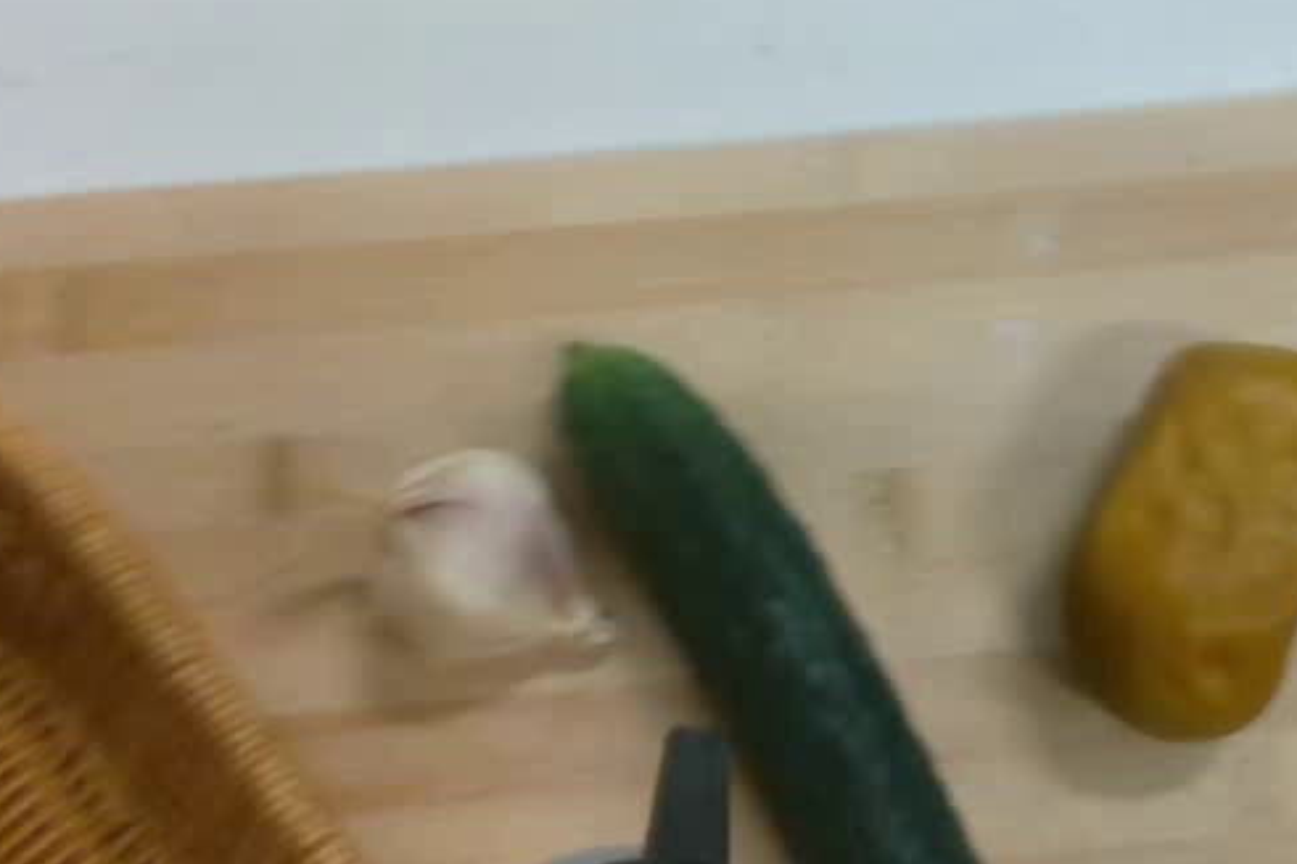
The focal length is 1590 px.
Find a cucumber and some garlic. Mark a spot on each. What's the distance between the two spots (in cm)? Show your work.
Cucumber: pixel (733, 569), depth ≈ 37.0 cm
Garlic: pixel (474, 561), depth ≈ 36.9 cm
Gap in the image plane ≈ 6.0 cm
Depth gap = 37.0 − 36.9 = 0.1 cm
Total distance = √(gap in the image plane² + depth gap²) = √(6.0² + 0.1²) = 6.0 cm
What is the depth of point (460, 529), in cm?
36.9
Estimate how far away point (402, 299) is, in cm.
42.6
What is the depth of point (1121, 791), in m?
0.398
